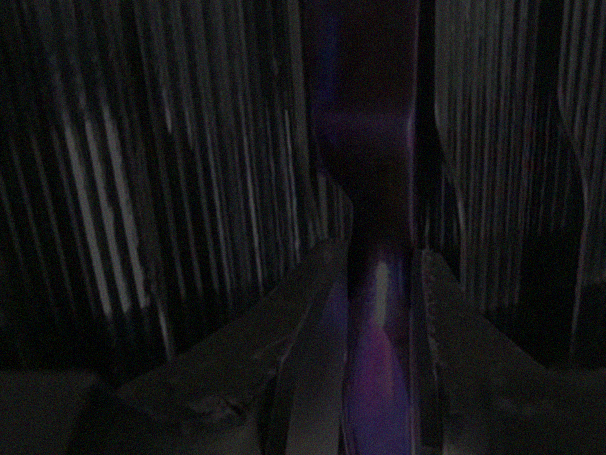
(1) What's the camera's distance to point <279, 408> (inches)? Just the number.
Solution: 2.9
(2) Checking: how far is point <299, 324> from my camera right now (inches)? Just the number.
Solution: 4.0
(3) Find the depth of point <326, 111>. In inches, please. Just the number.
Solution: 4.8
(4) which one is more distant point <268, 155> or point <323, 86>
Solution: point <268, 155>
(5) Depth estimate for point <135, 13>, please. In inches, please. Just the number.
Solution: 7.2
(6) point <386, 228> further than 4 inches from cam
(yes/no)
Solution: yes
